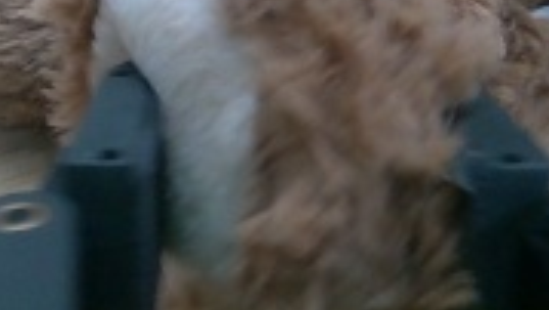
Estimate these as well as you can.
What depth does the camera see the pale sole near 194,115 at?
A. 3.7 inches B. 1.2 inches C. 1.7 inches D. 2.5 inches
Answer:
A
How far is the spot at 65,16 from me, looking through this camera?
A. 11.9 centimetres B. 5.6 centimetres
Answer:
A
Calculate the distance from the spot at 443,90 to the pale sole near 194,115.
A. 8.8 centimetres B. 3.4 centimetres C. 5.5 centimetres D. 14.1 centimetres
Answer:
B
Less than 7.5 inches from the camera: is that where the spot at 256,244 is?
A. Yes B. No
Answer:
A
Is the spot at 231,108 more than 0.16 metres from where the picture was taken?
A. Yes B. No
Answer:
B
